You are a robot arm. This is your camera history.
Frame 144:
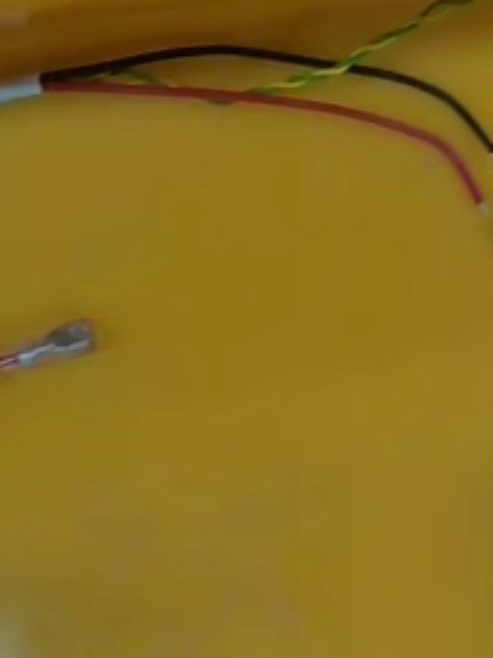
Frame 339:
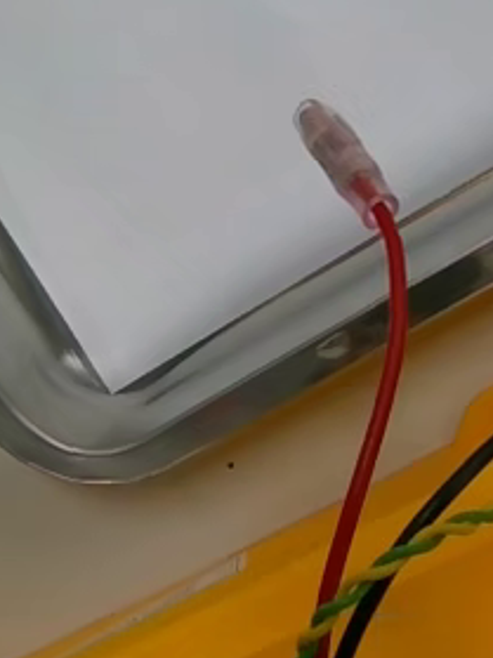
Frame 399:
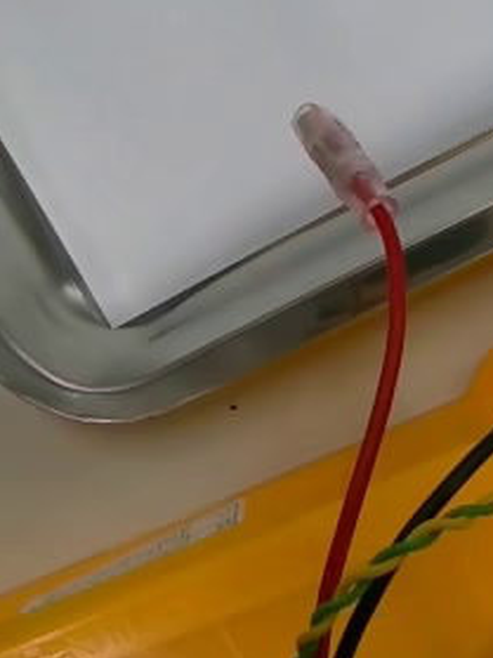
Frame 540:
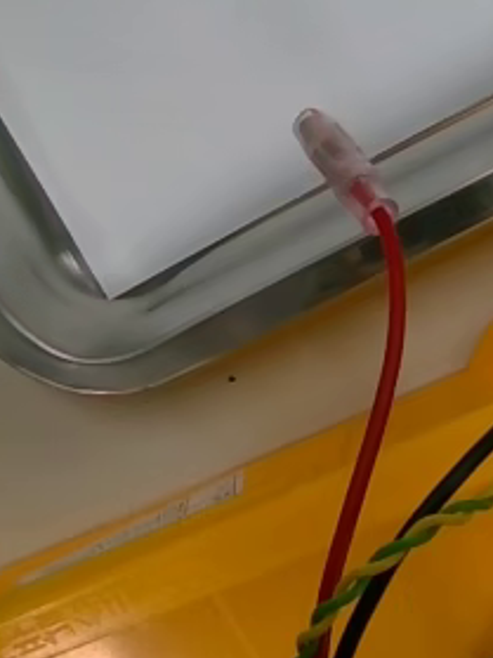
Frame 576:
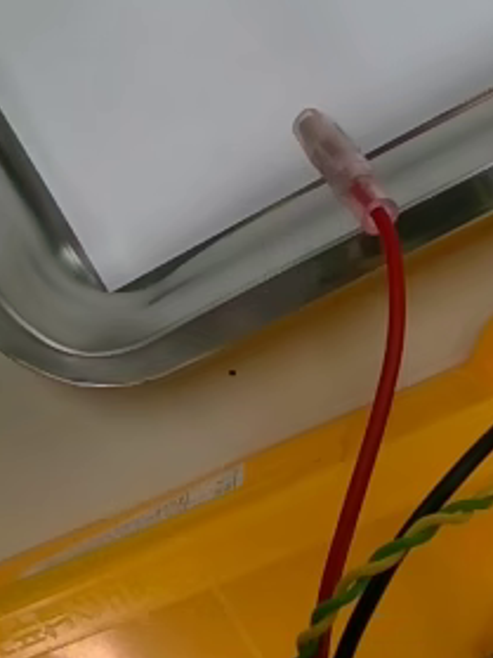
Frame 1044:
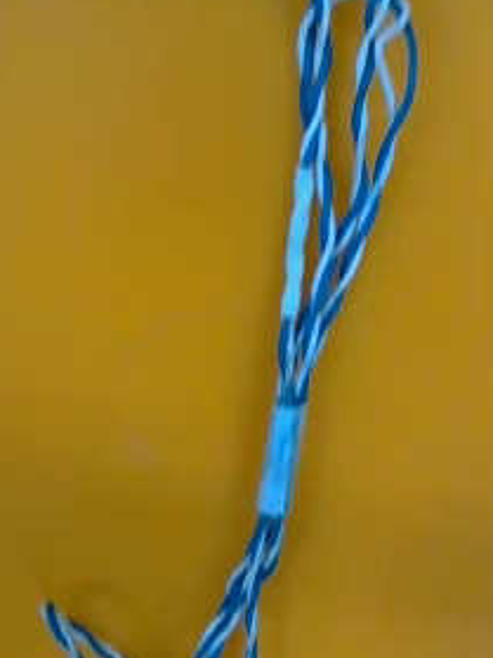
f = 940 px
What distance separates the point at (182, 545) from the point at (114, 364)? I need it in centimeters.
They're about 3.5 cm apart.
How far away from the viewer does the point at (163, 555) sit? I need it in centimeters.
It's roughly 16.3 cm from the lens.
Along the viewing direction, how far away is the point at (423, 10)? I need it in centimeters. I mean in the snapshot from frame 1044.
Roughly 12.8 cm from the viewpoint.
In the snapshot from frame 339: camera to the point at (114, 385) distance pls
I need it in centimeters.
Estimated at 27.2 cm.
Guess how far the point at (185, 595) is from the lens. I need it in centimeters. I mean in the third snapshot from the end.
Roughly 21.6 cm.
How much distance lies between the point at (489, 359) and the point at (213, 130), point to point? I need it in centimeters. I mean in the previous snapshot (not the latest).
9.5 cm or so.
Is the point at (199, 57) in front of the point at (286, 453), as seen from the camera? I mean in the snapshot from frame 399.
Yes.
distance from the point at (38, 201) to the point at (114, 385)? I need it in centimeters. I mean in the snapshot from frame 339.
My estimate is 5.6 cm.
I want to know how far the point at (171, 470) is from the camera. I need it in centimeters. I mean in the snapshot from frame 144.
Depth: 22.3 cm.
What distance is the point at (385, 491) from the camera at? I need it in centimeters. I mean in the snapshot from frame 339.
25.1 cm.
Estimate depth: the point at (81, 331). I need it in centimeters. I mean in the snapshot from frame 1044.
Maybe 14.9 cm.
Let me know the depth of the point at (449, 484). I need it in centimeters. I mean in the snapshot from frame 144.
Looks like 22.3 cm.
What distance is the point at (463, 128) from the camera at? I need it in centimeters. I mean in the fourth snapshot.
The point at (463, 128) sits about 22.7 cm away.
